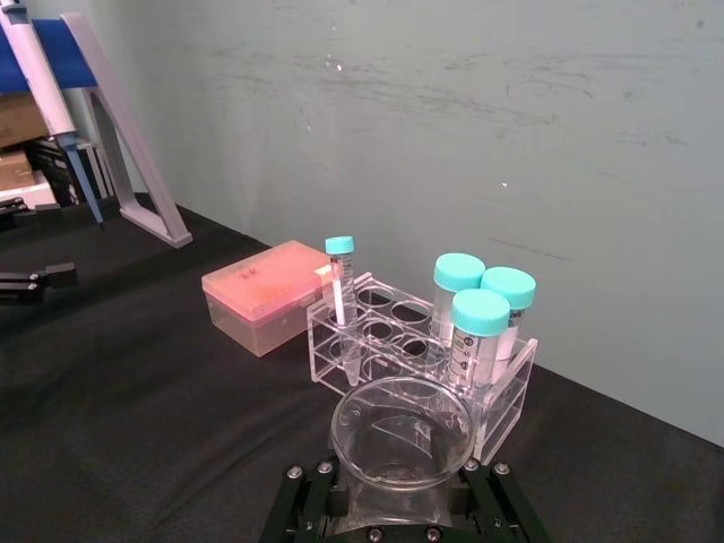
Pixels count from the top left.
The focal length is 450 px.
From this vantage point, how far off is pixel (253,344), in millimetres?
401 millimetres
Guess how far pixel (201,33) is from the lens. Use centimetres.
94.3 centimetres
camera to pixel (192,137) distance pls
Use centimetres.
112.3 centimetres
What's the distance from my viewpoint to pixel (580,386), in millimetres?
369 millimetres
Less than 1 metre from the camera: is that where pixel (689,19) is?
yes
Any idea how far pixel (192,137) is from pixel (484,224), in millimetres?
801 millimetres
